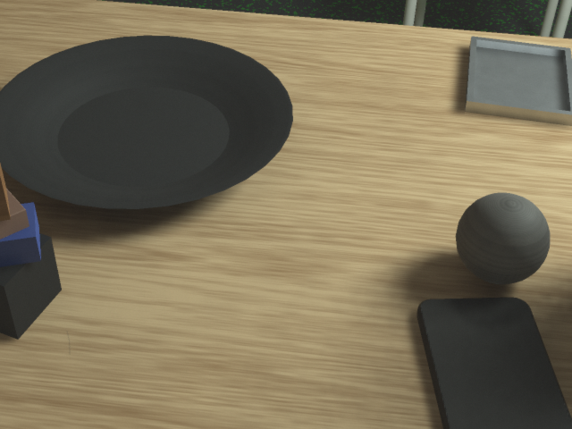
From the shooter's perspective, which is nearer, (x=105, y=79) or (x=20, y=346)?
(x=20, y=346)

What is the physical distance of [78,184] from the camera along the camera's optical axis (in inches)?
23.06

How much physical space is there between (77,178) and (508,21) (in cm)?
237.7

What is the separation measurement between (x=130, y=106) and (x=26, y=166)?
0.11 meters

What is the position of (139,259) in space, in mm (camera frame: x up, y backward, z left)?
(-29, -545, 93)

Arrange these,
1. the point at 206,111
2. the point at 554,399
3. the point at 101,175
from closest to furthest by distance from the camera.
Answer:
the point at 554,399 → the point at 101,175 → the point at 206,111

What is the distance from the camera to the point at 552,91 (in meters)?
0.70

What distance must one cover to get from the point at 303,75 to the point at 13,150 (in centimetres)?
24.8

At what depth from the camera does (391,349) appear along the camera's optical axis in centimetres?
49.5

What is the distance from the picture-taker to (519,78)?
0.72 meters

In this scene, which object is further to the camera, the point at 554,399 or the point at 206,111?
the point at 206,111

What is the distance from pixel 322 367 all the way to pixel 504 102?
31.4 centimetres

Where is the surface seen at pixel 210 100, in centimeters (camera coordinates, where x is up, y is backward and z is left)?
(9.0, -67.7, 6.0)

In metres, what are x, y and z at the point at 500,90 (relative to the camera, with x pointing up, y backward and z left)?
(0.102, -0.704, -0.176)

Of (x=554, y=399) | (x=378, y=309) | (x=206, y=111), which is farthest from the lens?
(x=206, y=111)

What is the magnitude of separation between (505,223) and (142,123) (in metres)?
0.29

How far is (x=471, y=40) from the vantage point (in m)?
0.75

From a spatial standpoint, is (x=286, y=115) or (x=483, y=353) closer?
(x=483, y=353)

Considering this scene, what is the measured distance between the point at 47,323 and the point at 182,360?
8.6cm

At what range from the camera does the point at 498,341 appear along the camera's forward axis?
1.612 ft

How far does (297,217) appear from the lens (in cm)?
58.1

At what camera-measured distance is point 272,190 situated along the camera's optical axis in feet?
1.97

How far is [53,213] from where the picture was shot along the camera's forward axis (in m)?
0.58
